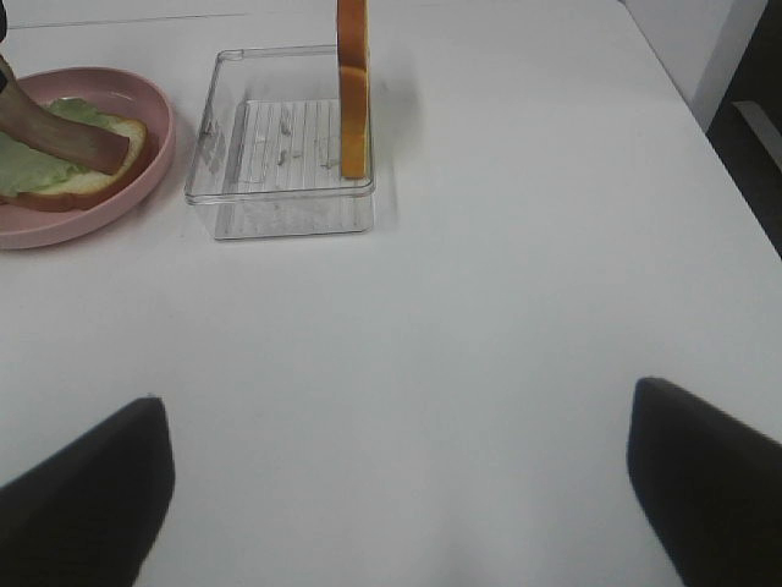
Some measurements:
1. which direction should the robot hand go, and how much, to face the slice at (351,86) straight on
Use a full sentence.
The alignment correction needed for the slice at (351,86) in the gripper's own frame is 0.021 metres left and 0.041 metres up.
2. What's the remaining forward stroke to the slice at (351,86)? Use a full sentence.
The along-axis distance from the fingertips to the slice at (351,86) works out to 0.345 metres.
